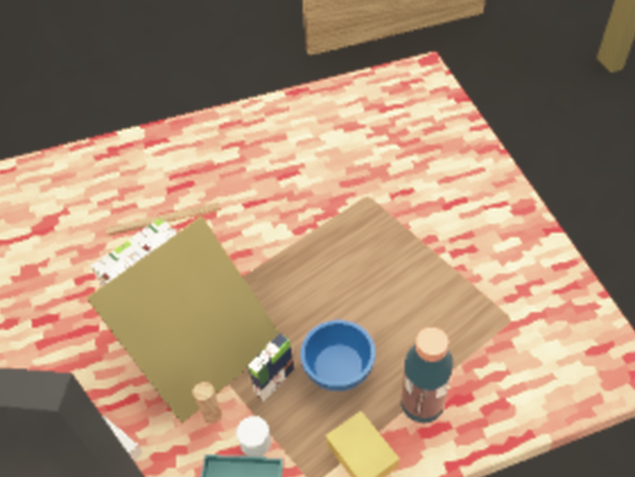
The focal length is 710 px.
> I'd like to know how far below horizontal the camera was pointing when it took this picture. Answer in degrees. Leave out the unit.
52
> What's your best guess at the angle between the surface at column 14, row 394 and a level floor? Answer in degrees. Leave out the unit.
1
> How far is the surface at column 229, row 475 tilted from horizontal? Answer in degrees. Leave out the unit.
0
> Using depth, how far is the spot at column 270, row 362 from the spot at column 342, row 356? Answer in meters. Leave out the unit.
0.100
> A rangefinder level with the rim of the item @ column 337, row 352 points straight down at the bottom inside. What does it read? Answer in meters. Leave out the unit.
0.031
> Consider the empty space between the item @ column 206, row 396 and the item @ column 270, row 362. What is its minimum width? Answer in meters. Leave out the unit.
0.041
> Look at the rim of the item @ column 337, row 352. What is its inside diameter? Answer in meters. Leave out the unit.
0.074
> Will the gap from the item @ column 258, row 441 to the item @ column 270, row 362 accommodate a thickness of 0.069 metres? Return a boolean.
False
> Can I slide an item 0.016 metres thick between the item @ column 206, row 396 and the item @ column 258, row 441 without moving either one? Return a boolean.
True
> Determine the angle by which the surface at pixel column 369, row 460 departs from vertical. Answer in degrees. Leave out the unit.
89
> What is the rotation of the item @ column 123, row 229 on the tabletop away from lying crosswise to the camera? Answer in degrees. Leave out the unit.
15
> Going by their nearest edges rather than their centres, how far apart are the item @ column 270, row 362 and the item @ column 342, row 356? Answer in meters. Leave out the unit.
0.009
